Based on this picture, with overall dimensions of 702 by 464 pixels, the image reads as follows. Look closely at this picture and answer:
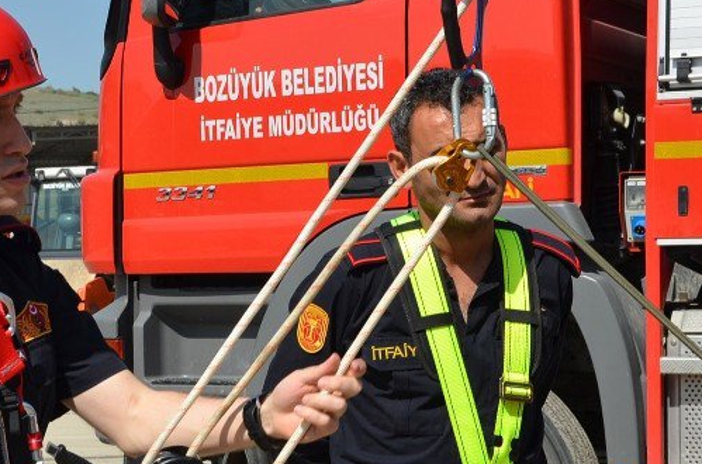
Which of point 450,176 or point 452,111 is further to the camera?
point 452,111

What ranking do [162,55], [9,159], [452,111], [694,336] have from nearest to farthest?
[9,159] < [452,111] < [694,336] < [162,55]

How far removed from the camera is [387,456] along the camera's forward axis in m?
2.91

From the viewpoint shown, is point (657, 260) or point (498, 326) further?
point (657, 260)

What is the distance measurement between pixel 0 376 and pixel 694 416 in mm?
3088

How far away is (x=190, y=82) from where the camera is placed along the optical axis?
18.8 ft

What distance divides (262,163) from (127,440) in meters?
3.01

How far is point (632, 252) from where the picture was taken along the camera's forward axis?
509 centimetres

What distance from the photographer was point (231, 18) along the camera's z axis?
222 inches

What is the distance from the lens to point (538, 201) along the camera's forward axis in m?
2.29

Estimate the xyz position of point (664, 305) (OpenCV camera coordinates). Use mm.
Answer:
(1088, 258, 4867)

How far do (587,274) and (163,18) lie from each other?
1.96 m

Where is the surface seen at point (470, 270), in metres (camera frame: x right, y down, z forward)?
(0.26, 0.08, 3.02)

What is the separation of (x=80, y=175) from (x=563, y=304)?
13598mm

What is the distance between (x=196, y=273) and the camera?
229 inches

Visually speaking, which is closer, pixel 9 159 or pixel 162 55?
pixel 9 159

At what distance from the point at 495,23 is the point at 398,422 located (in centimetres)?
252

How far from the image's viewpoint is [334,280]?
10.1ft

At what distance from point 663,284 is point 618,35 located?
3.56ft

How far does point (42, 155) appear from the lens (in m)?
35.3

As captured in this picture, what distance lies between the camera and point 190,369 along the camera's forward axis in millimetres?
5834

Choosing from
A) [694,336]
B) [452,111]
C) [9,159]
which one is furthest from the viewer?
[694,336]

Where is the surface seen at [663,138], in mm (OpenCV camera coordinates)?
(1051, -313, 4761)
